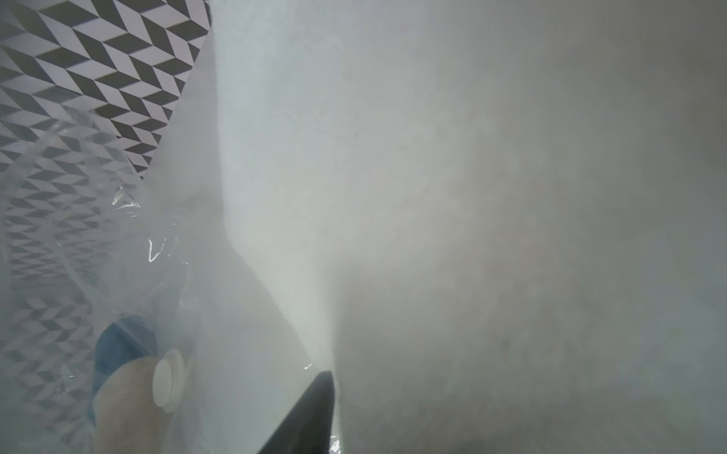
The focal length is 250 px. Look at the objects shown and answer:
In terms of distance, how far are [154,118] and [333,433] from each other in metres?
0.422

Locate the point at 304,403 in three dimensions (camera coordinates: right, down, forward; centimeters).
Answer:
(-1.7, 4.6, 7.2)

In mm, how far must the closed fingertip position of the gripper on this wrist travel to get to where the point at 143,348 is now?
287

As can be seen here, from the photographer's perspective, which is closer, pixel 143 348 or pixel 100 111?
pixel 143 348

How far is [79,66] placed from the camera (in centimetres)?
28.5

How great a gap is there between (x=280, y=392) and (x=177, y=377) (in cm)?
14.2

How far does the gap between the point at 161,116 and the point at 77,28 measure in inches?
3.98

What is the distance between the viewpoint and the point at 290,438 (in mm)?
61

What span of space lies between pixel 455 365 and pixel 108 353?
32.9 centimetres

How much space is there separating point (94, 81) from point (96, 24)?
0.223ft

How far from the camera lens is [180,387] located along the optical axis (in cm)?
22.4

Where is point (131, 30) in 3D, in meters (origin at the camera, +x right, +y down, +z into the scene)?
(-0.247, -0.196, 0.271)

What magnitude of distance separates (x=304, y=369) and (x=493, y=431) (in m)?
0.106

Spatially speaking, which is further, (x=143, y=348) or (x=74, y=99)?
(x=74, y=99)

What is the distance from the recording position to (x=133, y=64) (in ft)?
0.969

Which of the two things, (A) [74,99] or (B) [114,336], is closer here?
(B) [114,336]

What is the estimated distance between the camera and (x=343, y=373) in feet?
0.420

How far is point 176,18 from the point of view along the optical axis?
0.266m

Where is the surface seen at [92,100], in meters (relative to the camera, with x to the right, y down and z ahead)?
(-0.338, -0.148, 0.316)

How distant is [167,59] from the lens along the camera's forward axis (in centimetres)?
29.6

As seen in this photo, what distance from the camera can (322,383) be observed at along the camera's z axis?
0.279 feet

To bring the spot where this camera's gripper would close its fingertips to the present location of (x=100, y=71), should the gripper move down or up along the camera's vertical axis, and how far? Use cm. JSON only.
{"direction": "up", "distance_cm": 22.0}

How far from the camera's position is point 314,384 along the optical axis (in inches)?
3.19

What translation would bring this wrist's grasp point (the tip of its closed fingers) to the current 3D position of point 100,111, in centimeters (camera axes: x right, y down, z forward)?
(-34.4, -19.2, 23.3)
